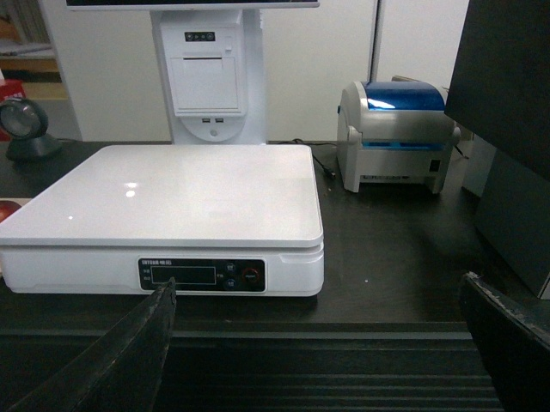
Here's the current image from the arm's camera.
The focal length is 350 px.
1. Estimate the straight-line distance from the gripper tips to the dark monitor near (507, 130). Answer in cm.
About 36.7 centimeters
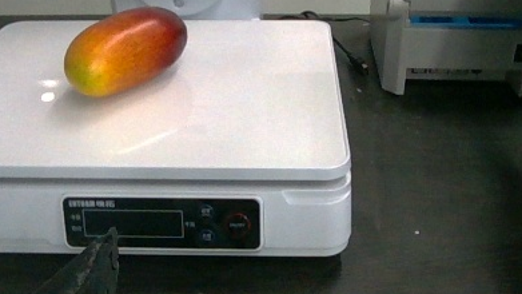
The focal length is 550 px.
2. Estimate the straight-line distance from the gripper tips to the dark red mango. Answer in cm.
About 34.4 centimeters
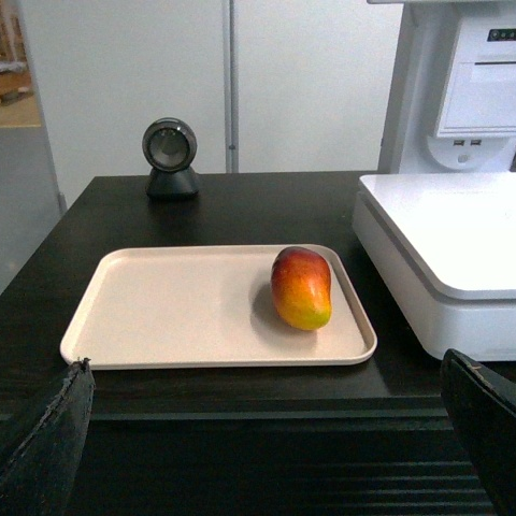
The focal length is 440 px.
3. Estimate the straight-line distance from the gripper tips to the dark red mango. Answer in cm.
About 32.5 centimeters
